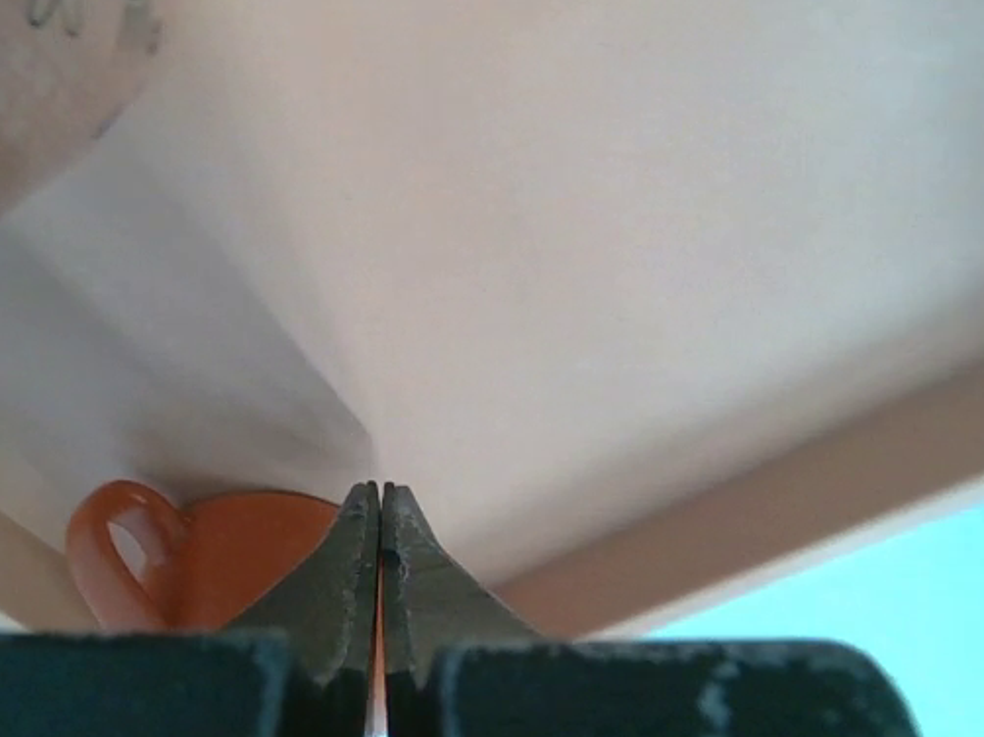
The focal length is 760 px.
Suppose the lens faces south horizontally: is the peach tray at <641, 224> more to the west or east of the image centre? West
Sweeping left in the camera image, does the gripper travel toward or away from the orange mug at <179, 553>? Toward
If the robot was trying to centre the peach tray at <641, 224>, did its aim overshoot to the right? No
